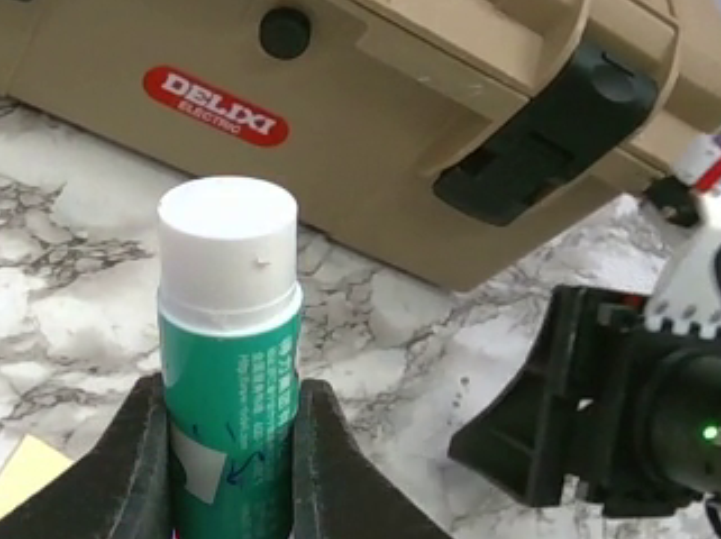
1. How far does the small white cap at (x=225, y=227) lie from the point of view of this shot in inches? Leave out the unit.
4.1
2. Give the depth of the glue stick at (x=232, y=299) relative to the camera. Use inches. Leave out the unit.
4.2
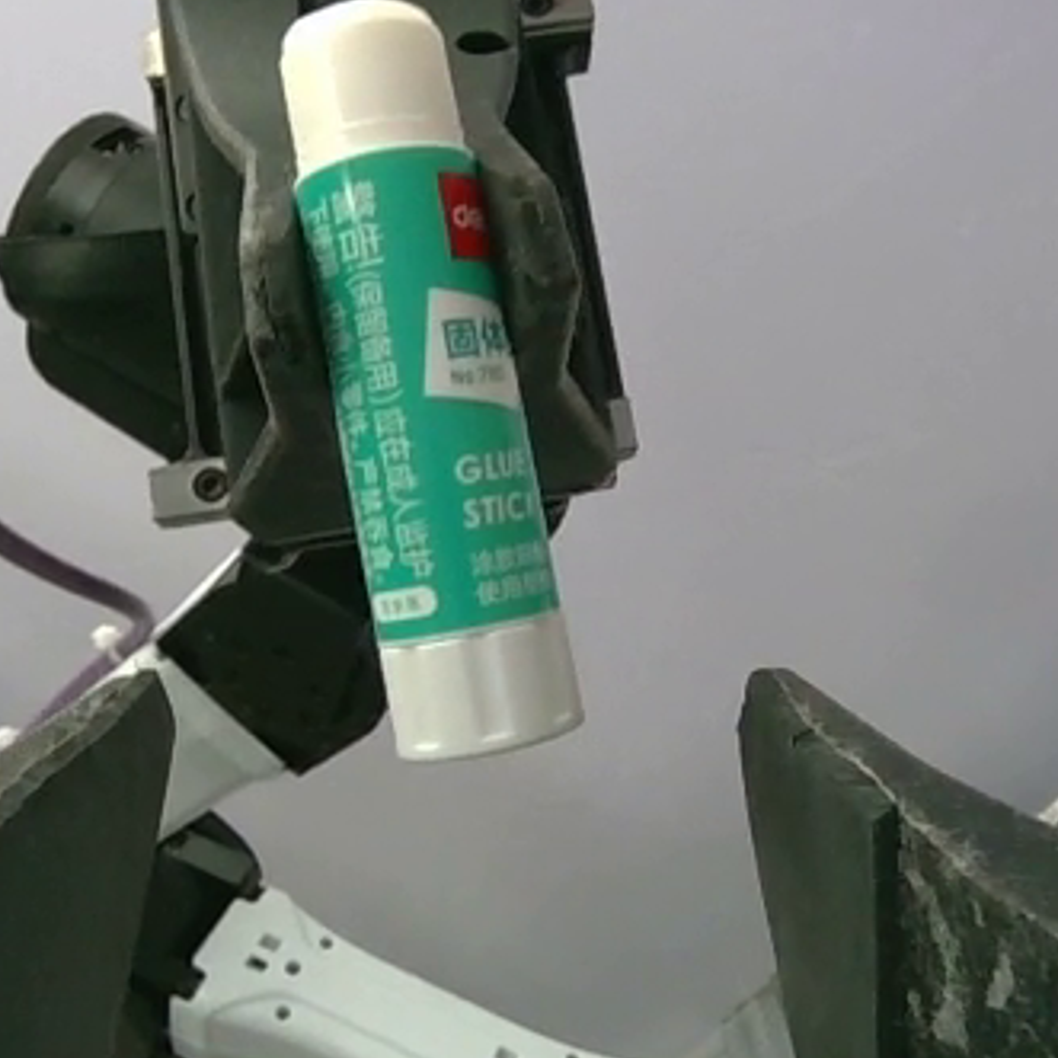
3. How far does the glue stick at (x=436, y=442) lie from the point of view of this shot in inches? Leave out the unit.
4.6
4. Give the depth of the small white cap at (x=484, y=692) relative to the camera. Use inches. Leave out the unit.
4.6
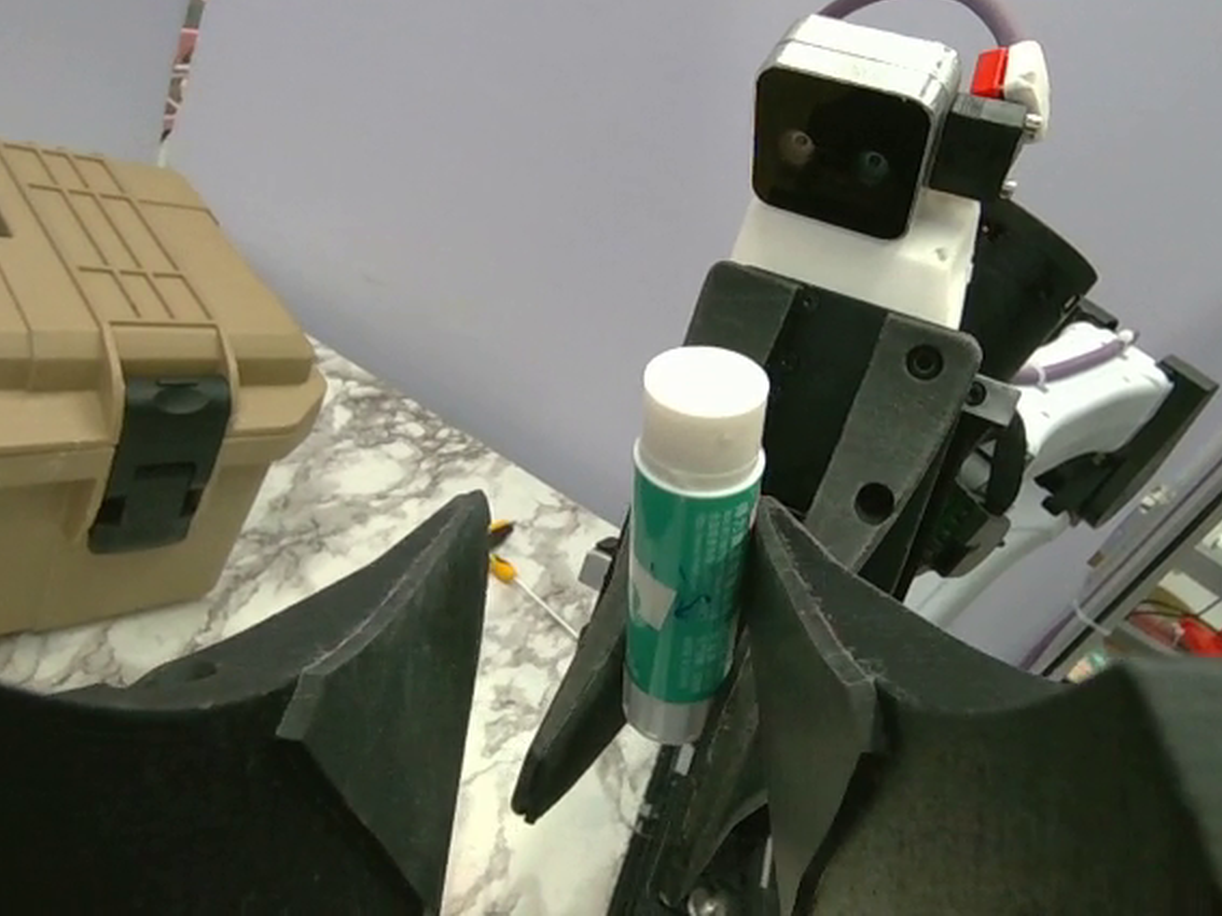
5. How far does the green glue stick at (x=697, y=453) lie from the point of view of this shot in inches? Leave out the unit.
4.7
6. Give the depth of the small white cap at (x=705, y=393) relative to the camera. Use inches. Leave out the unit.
4.7
